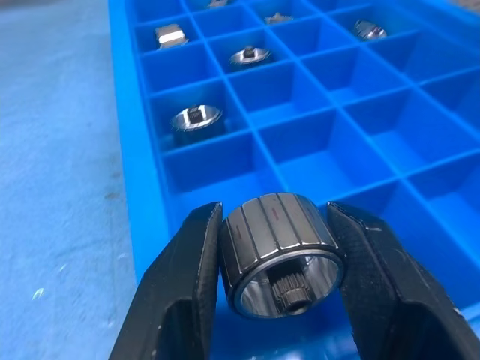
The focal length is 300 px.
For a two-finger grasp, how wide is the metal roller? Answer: 3.2 cm
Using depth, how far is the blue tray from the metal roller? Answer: 7.7 cm
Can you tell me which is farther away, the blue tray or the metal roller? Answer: the blue tray
